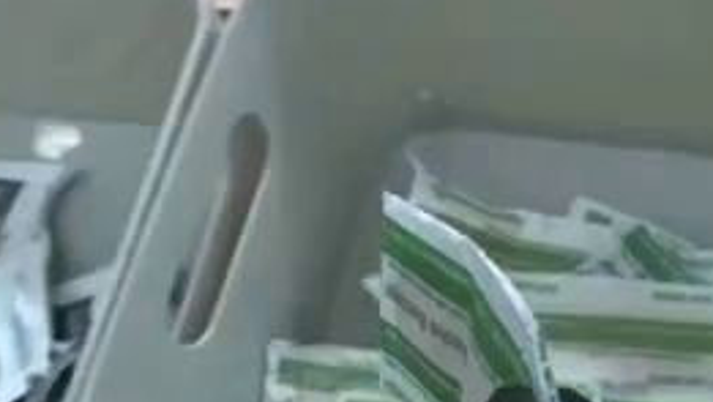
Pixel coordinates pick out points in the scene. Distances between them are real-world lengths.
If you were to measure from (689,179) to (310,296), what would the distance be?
0.11m

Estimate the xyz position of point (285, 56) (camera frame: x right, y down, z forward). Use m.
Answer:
(-0.016, -0.035, 0.222)

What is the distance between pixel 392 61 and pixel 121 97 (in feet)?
0.34

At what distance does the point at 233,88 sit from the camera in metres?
0.21

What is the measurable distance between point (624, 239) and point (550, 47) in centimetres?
5.0

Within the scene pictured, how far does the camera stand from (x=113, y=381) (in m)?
0.18

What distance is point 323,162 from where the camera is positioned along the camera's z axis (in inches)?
9.67

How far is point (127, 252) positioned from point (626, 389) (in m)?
0.11

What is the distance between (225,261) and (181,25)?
0.227 feet

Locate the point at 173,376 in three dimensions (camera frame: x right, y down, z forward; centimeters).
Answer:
(-4.0, 3.9, 19.9)

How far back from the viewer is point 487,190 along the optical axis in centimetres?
25.1

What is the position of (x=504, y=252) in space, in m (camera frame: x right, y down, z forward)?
(0.037, 0.013, 0.217)

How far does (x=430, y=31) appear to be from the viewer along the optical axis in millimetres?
224

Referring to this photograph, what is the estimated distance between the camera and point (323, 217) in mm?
249

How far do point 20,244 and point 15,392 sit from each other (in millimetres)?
57

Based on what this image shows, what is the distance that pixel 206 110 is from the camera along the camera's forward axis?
0.20 meters

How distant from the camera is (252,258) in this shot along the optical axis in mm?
222

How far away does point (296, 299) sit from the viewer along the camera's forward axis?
24.1 centimetres
